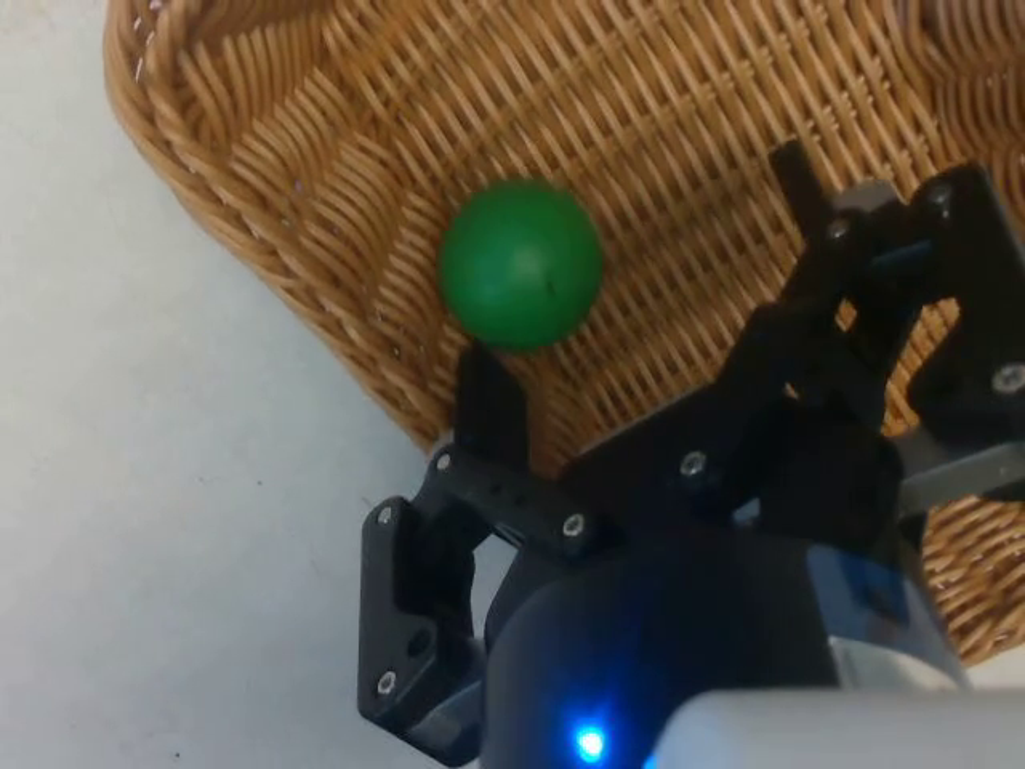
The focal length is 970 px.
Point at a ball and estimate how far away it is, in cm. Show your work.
Pixel: (522, 263)
Opposite edges: (520, 180), (520, 351)
Span in the image = 351 - 180 = 171 px
Real span ~ 4.6 cm
Depth = focal length * real span / span in the image = 970 * 4.6 / 171 = 26.1 cm
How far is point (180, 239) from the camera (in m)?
0.295
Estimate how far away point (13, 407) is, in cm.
32.9
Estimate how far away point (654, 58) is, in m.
0.259
